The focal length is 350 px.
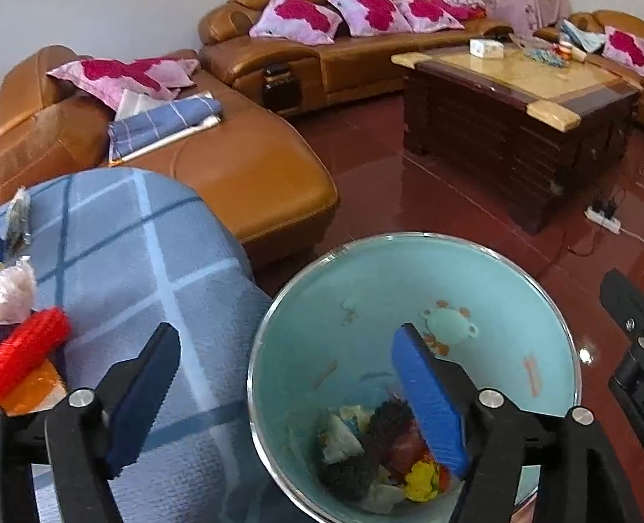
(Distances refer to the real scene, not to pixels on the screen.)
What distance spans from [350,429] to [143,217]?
30.0 cm

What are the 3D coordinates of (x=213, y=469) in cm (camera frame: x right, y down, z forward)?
(-5.3, 10.9, 15.3)

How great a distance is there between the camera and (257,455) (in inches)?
7.00

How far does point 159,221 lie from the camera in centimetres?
29.6

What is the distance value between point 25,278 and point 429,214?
1218mm

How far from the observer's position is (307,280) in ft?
0.843

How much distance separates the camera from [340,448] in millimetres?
308

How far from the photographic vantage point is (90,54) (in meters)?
1.681

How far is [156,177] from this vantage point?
0.358m

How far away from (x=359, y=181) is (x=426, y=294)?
1.155 meters

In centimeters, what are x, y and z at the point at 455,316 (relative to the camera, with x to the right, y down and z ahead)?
(12.6, 5.2, 31.2)

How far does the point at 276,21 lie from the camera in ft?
5.597

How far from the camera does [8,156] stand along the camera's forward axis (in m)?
0.758

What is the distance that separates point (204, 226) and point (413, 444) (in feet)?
0.938

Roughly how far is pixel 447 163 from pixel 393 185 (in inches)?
12.07

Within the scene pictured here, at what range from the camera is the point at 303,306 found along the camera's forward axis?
26.3 cm

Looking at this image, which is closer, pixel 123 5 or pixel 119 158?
pixel 119 158

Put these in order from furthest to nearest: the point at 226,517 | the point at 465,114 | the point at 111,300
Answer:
the point at 465,114 > the point at 111,300 > the point at 226,517

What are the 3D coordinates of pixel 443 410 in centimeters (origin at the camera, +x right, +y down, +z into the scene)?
(3.1, 3.7, 7.9)

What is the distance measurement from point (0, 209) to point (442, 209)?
129.0cm

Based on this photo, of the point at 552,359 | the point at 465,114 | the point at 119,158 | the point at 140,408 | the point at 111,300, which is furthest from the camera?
the point at 465,114

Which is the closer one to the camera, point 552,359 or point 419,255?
point 552,359
